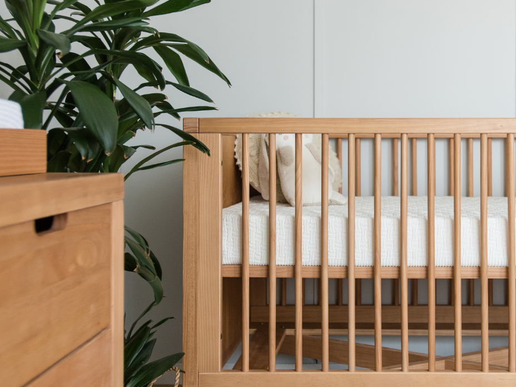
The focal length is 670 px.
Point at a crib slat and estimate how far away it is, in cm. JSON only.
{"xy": [246, 251], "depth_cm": 173.6}
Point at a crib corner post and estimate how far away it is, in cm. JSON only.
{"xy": [202, 259], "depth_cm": 173.6}
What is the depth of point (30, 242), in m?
0.971
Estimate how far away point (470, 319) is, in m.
2.436
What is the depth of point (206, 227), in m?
1.735
